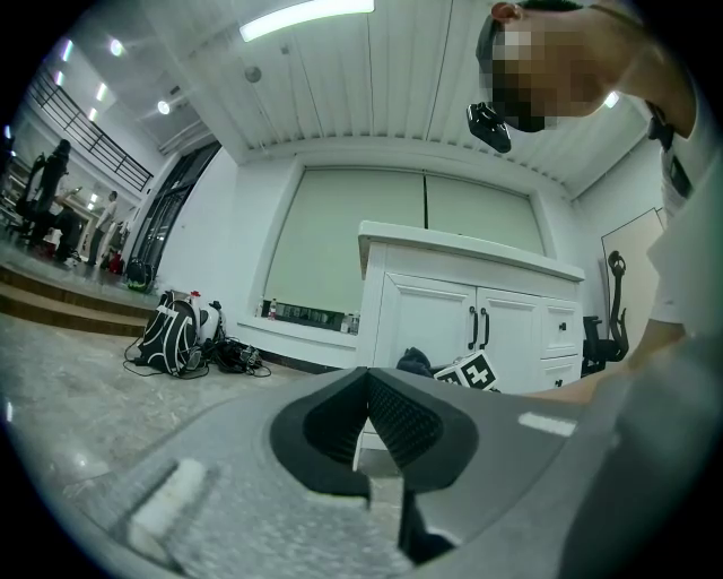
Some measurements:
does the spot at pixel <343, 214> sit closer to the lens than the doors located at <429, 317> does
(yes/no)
No
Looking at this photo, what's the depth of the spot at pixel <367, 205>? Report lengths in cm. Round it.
Approx. 187 centimeters
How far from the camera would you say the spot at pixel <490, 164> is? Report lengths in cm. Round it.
Approx. 168 centimeters
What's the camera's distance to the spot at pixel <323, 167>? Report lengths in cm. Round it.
Approx. 208 centimeters
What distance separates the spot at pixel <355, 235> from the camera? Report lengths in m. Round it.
Approx. 1.78 meters
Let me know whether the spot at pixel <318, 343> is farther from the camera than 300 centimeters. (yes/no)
No
